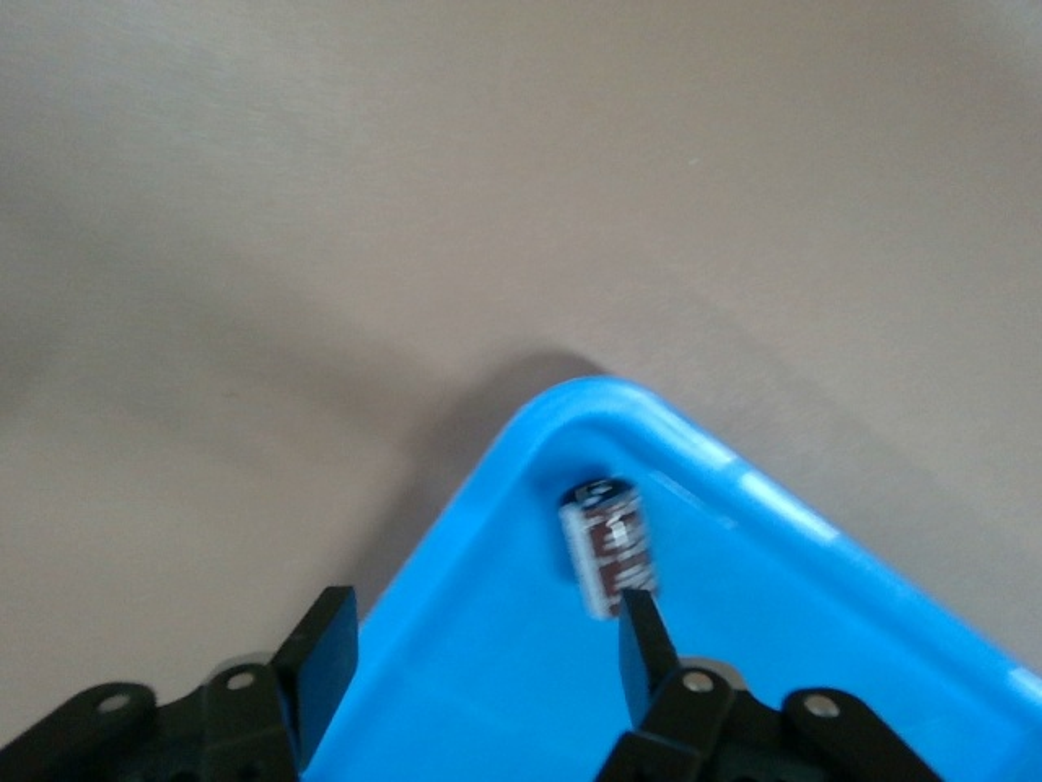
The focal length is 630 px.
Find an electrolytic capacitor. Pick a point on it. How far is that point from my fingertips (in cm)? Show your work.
Where the fingertips would meet: pixel (486, 636), depth ~ 16.4 cm
Electrolytic capacitor: pixel (606, 530), depth ~ 22.6 cm
Forward = object depth - fingertip depth = 22.6 - 16.4 = 6.2 cm
Right of the fingertips ~ 3.9 cm
Down from the fingertips ~ -1.5 cm
Distance = sqrt(forward**2 + right**2 + down**2) = sqrt(6.2**2 + 3.9**2 + (-1.5)**2) = 7.5 cm
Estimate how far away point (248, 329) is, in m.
0.23
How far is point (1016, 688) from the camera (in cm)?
26.0
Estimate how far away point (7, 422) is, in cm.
22.7
